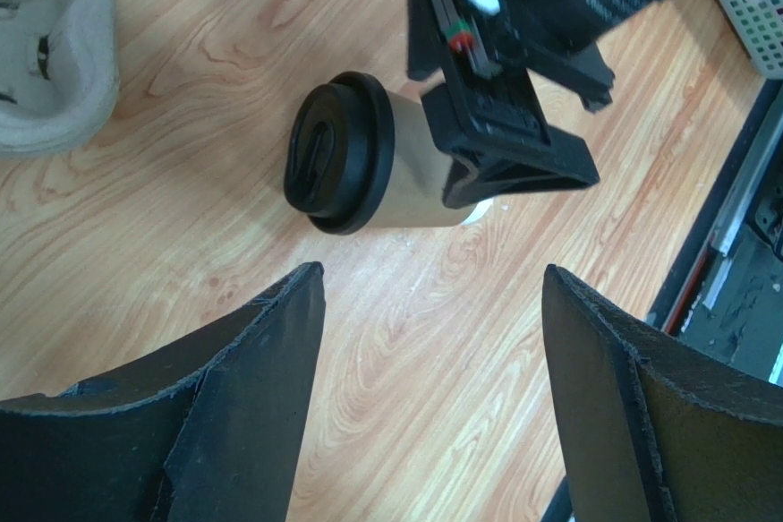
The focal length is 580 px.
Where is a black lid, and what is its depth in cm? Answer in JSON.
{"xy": [341, 149], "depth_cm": 28.8}
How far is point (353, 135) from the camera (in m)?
0.284
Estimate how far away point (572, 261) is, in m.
0.449
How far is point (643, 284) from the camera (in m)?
0.483
